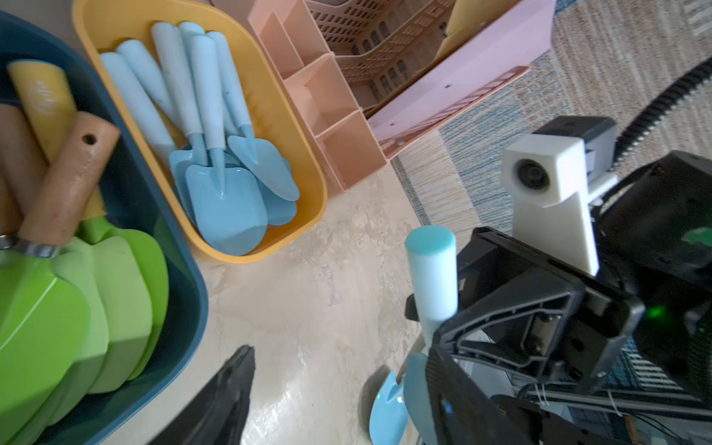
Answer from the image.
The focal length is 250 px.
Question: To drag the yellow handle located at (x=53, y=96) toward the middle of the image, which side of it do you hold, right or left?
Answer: right

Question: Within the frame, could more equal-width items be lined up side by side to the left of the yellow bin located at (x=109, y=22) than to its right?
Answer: no

